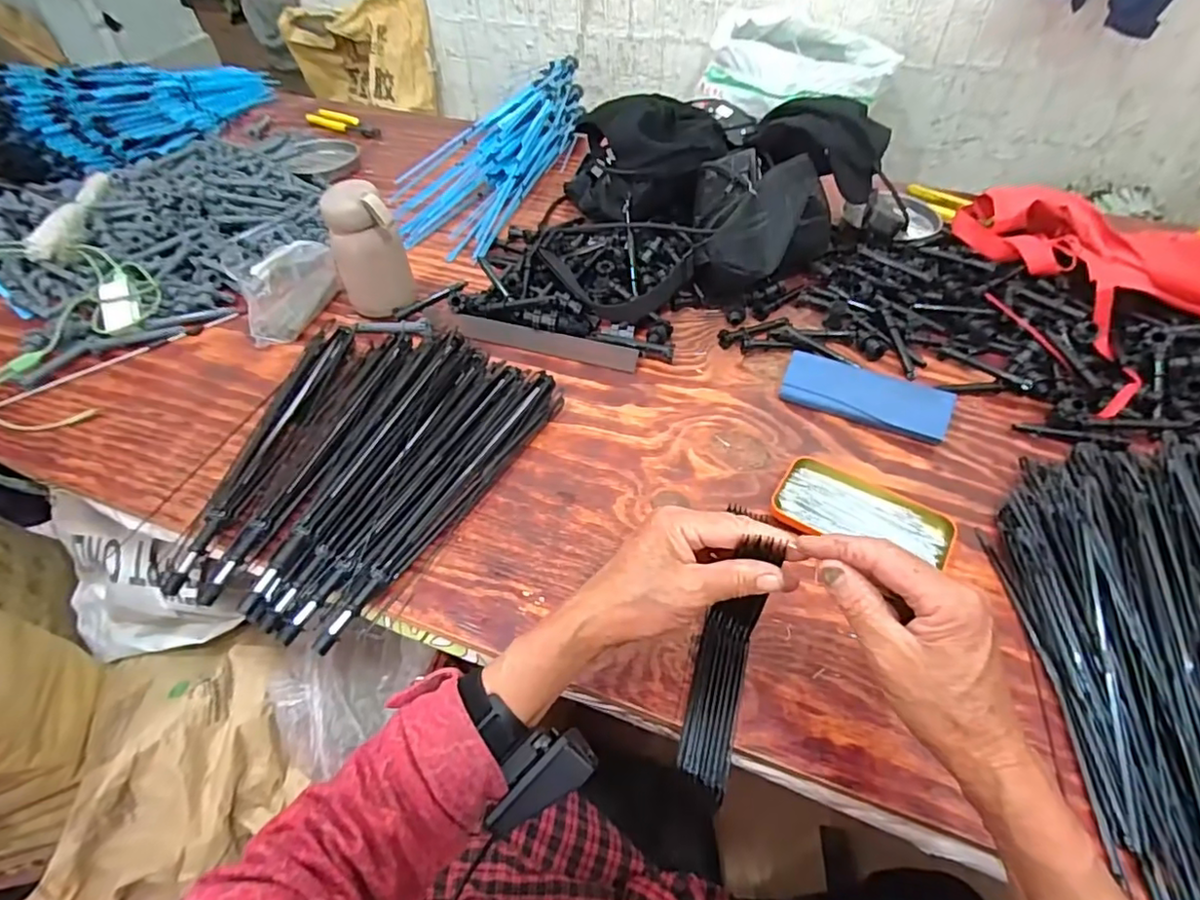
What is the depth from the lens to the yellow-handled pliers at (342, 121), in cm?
110.5
